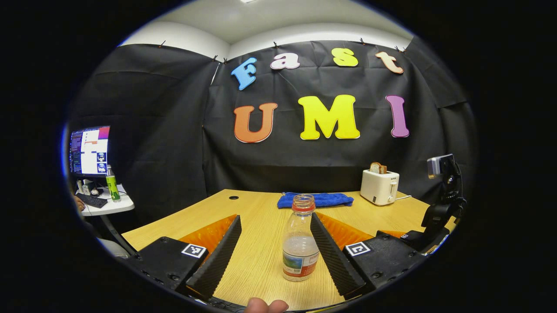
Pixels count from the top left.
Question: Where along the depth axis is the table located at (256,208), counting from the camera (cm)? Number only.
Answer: 53.2

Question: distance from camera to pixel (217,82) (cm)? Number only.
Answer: 87.2

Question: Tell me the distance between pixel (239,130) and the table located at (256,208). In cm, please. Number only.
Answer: 53.7

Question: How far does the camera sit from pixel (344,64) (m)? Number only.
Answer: 0.616

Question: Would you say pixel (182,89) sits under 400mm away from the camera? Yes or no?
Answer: no

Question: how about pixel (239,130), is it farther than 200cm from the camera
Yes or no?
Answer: no

